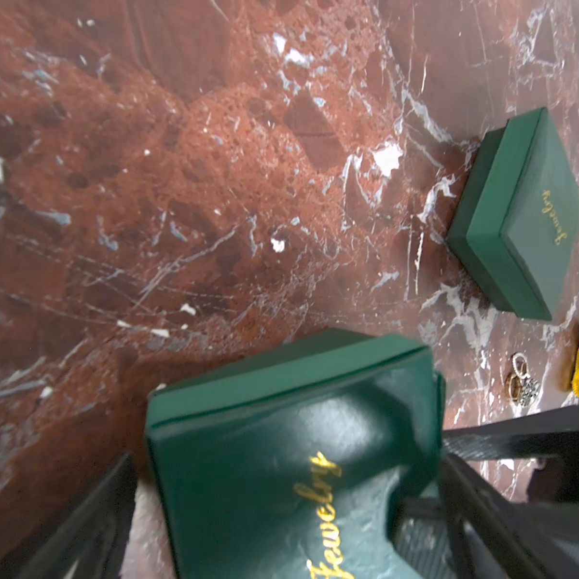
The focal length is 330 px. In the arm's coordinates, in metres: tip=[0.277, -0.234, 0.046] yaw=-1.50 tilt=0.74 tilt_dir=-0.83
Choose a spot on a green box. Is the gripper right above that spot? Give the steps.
Green box: at (290, 451)
Where the gripper would land: (289, 472)
Offset right in the image ≈ -0.003 m
Offset up in the image ≈ 0.009 m
Image right, in the arm's axes = (cos(yaw), sin(yaw)) = (cos(-1.50), sin(-1.50)) = (0.071, -0.997)
Image up, in the arm's axes = (-sin(yaw), cos(yaw)) = (0.997, 0.071)
Move = offset right × image right + offset up × image up = -0.003 × (0.071, -0.997) + 0.009 × (0.997, 0.071) = (0.009, 0.004) m
Goal = tip + move = (0.277, -0.234) + (0.009, 0.004) = (0.286, -0.230) m
Length of the move = √(0.009² + 0.004²) = 0.010 m
Lined up (within 0.02 m)? 0.010 < 0.02, so yes
